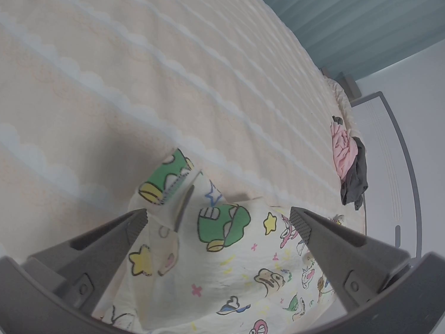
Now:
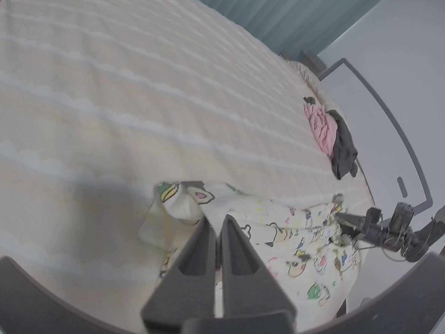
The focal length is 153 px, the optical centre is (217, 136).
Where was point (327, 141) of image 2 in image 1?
[344, 163]
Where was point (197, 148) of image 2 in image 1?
[231, 116]
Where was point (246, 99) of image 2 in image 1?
[282, 93]
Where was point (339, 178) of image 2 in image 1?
[344, 203]
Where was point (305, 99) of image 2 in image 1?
[334, 118]
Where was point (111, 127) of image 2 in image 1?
[159, 66]
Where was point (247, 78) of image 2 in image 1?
[287, 76]
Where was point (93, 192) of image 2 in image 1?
[124, 115]
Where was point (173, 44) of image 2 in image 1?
[228, 21]
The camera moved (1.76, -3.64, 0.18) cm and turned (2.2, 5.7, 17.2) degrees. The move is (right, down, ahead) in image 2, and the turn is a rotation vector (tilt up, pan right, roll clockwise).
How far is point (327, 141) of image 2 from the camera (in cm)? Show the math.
Match in image 1: (344, 163)
Lens distortion: too large to triangulate
Depth by eye ≈ 50.6 cm
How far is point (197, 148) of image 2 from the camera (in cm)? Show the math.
Match in image 1: (231, 116)
Lens distortion: small
Corrected for the turn = (231, 116) rotated by (-2.2, -5.7, -17.2) degrees = (210, 121)
Shift in y = 121 − 148 = -27 px
Pixels from centre = 121 − 136 = -15 px
Depth = (focal length × move down − pixels from centre × move ahead) / shift = (153 × (-3.64) − (-15) × 0.18) / (-27) = (-556.92 − (-2.7)) / (-27) = -554.22 / (-27) = 20.5 cm
